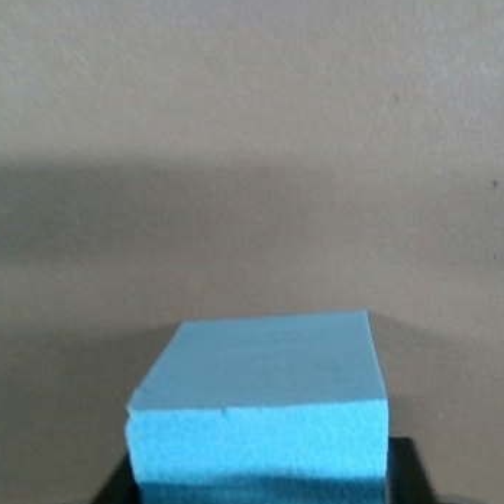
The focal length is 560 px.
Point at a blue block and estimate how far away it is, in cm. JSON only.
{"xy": [258, 426], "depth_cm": 11.6}
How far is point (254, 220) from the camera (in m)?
0.17
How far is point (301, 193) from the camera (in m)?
0.17
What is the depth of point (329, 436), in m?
0.12
